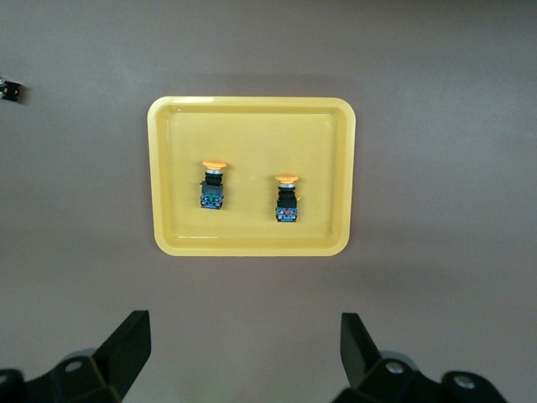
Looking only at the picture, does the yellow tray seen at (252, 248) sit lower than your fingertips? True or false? false
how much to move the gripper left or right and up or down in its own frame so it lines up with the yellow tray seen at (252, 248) left: 1.8 cm, then down: 6.5 cm
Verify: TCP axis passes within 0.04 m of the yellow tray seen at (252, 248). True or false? false
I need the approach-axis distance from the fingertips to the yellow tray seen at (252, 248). roughly 39.7 cm
